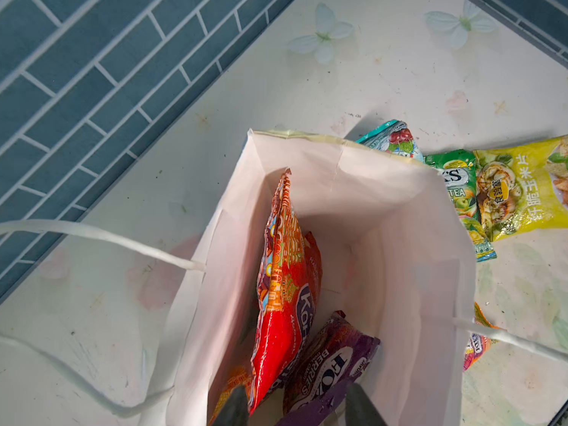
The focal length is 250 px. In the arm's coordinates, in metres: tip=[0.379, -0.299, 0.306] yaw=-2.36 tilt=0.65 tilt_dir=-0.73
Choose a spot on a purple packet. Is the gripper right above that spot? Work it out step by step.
Purple packet: at (336, 357)
Spot straight below the gripper: (304, 329)
Offset right in the image ≈ 0.032 m
Offset up in the image ≈ -0.029 m
Image right, in the arm's axes = (cos(yaw), sin(yaw)) = (cos(-2.36), sin(-2.36)) = (-0.710, -0.704)
Image up, in the arm's axes = (-sin(yaw), cos(yaw)) = (0.704, -0.710)
Move = offset right · image right + offset up · image up = 0.032 · (-0.710, -0.704) + (-0.029) · (0.704, -0.710) = (-0.043, -0.002) m
Target = tip + move = (0.379, -0.299) + (-0.043, -0.002) = (0.336, -0.301) m
Length of the move = √((-0.043)² + (-0.002)²) = 0.043 m
Lined up (within 0.02 m)? 0.043 ≥ 0.02, so no
